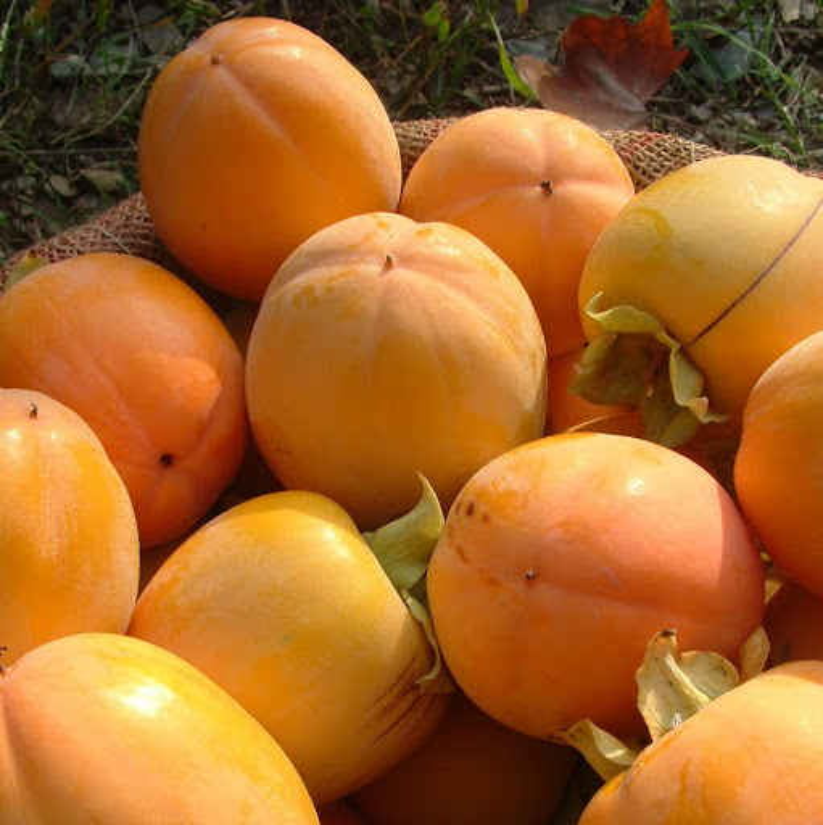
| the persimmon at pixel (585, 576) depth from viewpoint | 0.426m |
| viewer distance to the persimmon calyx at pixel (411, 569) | 0.478m |
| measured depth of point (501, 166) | 0.542m |
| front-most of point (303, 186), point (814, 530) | Point (814, 530) |
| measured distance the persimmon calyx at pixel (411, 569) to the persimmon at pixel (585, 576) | 0.065m |
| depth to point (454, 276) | 0.489m |
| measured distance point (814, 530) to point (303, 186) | 0.182m |
